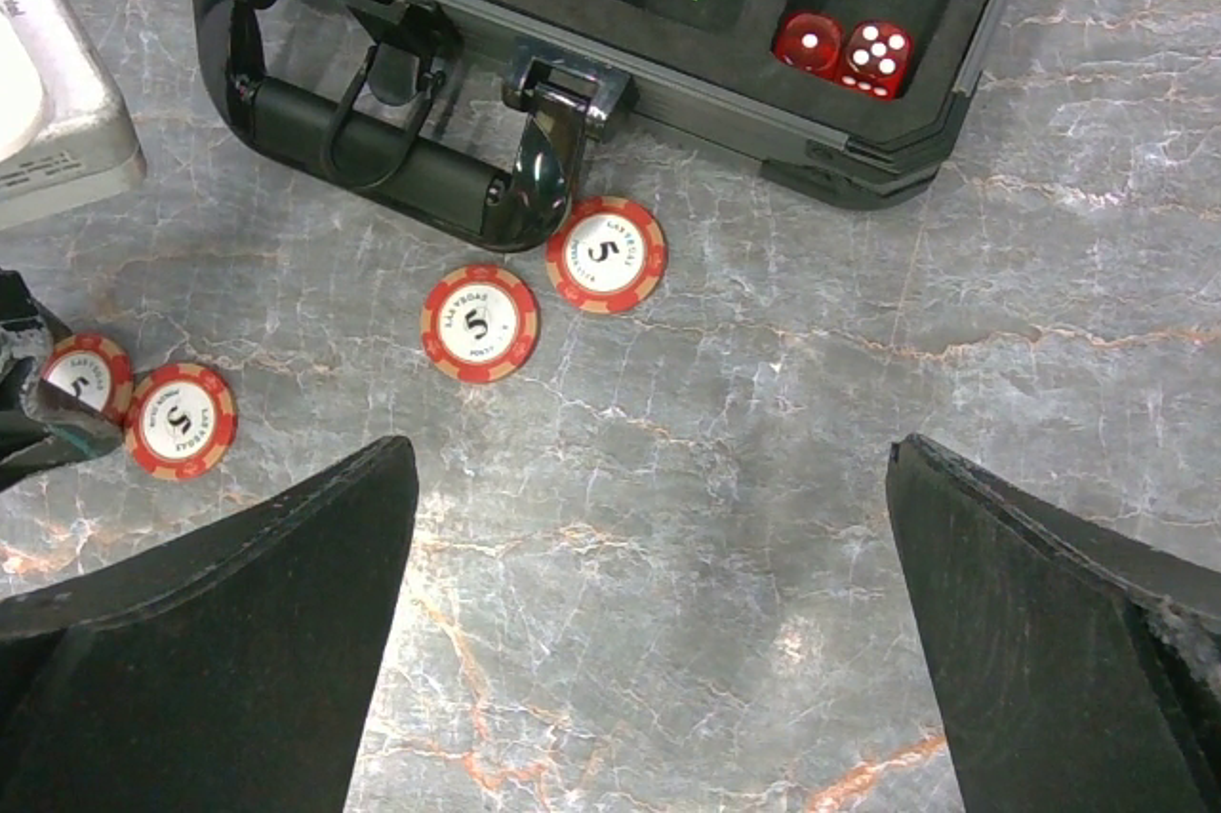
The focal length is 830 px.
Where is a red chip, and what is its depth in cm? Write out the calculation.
Location: (610, 246)
Edges: (573, 301), (646, 209)
Apparent span = √((646 - 573)² + (301 - 209)²) = 117 px
Physical span ≈ 3.9 cm
Depth = focal length · physical span / apparent span = 830 · 3.9 / 117 = 27.7 cm
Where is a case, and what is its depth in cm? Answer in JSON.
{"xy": [631, 33], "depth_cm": 22.9}
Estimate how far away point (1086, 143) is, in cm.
26.7
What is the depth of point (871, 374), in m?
0.263
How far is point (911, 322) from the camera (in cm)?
26.4
